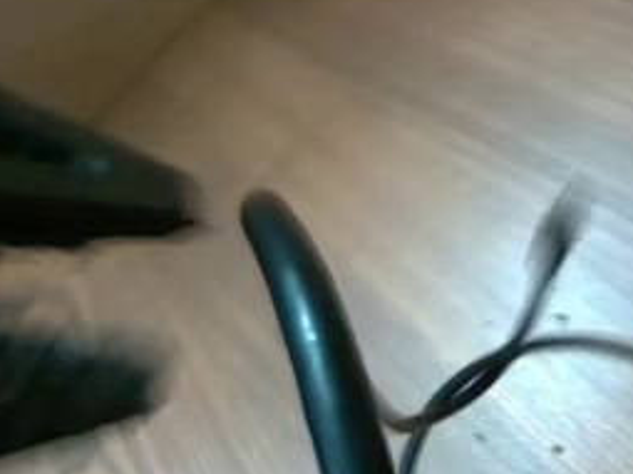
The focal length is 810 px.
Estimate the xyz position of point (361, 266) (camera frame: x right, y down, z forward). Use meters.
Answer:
(0.033, 0.022, 0.569)

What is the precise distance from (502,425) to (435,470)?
0.047m

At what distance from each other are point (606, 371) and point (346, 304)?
19.3 centimetres

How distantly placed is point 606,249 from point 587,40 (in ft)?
0.565

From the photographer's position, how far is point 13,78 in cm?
80.4

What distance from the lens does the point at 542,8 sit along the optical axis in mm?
599

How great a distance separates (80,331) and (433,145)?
33.8 cm

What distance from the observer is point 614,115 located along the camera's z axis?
514mm

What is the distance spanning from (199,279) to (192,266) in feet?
0.061

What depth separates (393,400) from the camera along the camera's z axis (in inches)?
19.64

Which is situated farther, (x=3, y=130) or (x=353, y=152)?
(x=353, y=152)

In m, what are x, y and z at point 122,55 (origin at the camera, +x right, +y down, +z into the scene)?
(-0.189, -0.179, 0.848)

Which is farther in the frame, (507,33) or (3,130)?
(507,33)

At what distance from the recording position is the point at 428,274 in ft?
1.750

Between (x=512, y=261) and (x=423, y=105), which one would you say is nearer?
(x=512, y=261)

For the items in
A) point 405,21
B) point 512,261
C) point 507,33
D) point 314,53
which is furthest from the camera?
point 314,53

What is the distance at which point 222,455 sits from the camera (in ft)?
1.817

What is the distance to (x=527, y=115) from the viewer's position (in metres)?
0.555

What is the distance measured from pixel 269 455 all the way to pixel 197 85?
0.398 m

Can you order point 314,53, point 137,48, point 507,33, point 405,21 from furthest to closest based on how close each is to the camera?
1. point 137,48
2. point 314,53
3. point 405,21
4. point 507,33

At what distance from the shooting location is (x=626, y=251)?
0.460 meters

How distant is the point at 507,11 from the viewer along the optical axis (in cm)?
61.7

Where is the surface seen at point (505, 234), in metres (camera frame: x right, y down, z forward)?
(0.124, -0.001, 0.515)
